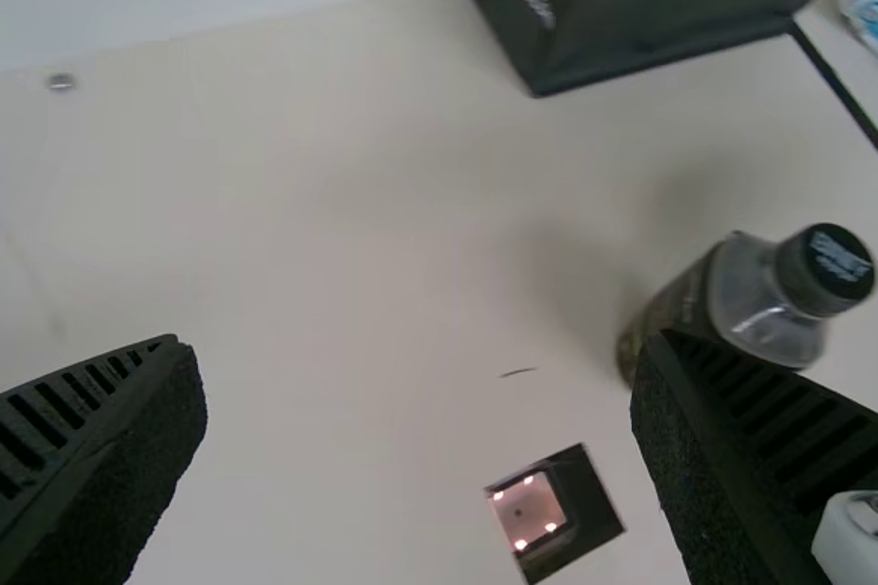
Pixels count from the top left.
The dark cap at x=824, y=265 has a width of 4.0 cm.
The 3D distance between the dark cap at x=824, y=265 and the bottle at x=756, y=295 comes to 3.2 cm.
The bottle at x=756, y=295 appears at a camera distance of 27.3 cm.
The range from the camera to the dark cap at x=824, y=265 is 25.1 cm.
